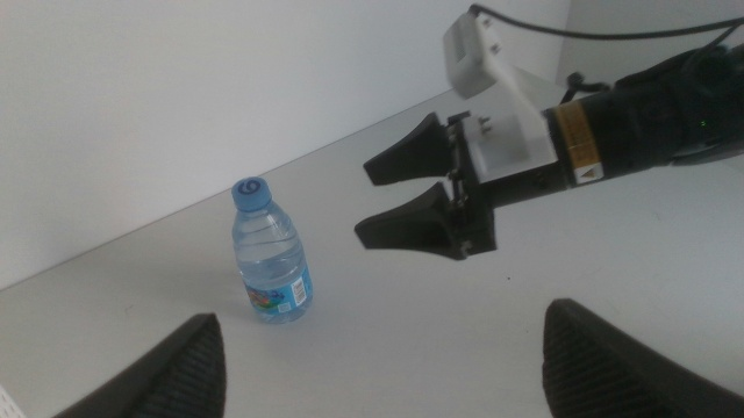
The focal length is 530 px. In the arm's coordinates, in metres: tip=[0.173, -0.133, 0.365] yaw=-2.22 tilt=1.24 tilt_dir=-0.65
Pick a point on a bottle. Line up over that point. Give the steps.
Bottle: at (270, 253)
Going straight down, the gripper lands: below the image
Gap right in the image ~ -0.100 m
Gap up in the image ~ 0.276 m
Image right, in the arm's axes = (cos(yaw), sin(yaw)) = (cos(-2.22), sin(-2.22)) = (-0.605, -0.797)
Image up, in the arm's axes = (-sin(yaw), cos(yaw)) = (0.797, -0.605)
Move = gap right * image right + gap up * image up = -0.100 * (-0.605, -0.797) + 0.276 * (0.797, -0.605) = (0.280, -0.087) m
Target = tip + move = (0.173, -0.133) + (0.280, -0.087) = (0.453, -0.220) m
Length of the move = sqrt(0.280**2 + (-0.087)**2) = 0.293 m
Lined up before moving (within 0.02 m)? 0.293 >= 0.02, so no
